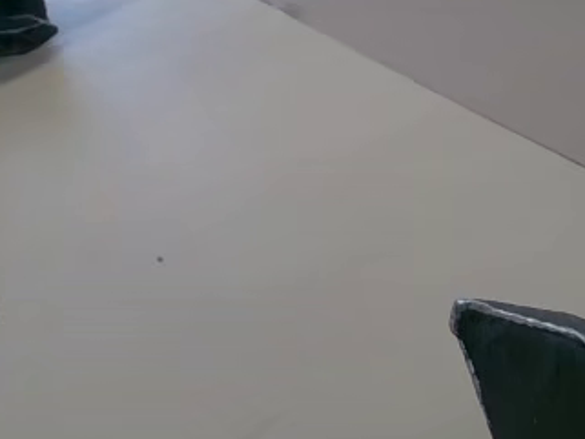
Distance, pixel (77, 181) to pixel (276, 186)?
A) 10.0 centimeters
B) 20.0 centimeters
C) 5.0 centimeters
A

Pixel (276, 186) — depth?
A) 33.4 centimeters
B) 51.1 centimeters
A

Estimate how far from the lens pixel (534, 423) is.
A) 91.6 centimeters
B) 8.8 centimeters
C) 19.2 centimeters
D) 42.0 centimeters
B

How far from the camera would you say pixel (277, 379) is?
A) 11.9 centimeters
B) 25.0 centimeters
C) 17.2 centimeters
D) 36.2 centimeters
B

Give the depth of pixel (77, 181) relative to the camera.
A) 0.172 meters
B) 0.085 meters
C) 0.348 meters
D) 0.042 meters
C

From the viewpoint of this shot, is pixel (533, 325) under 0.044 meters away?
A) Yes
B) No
B

